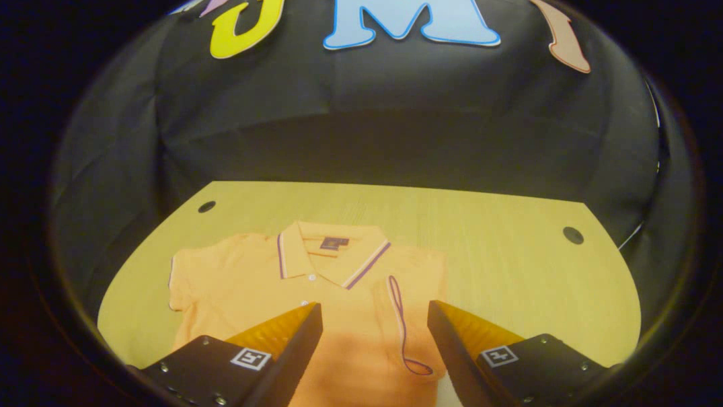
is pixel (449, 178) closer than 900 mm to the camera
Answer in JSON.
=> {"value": true}
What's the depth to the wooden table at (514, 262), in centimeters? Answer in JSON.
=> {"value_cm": 23.7}
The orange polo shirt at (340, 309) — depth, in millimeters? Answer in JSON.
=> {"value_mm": 212}
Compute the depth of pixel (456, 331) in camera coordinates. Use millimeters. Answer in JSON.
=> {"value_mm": 92}
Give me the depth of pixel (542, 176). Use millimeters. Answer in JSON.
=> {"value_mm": 352}
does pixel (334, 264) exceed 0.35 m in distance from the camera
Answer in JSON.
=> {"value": false}
